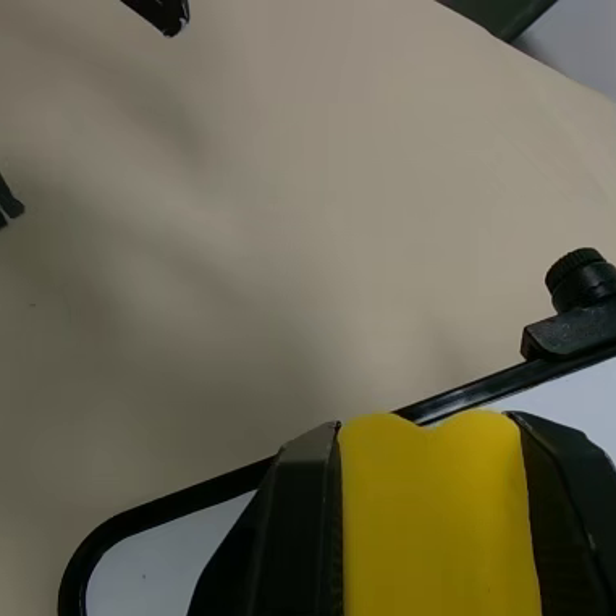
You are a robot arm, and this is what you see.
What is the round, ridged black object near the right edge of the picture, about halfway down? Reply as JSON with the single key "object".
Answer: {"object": "knob"}
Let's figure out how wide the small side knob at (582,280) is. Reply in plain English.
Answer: The width of the small side knob at (582,280) is 1.3cm.
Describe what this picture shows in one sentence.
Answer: A gripper with black sides and a yellow middle is over a white panel with a black rim and a black knob, against a smooth beige surface.
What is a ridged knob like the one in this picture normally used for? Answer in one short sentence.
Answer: It is turned by hand to tighten, loosen or adjust something.
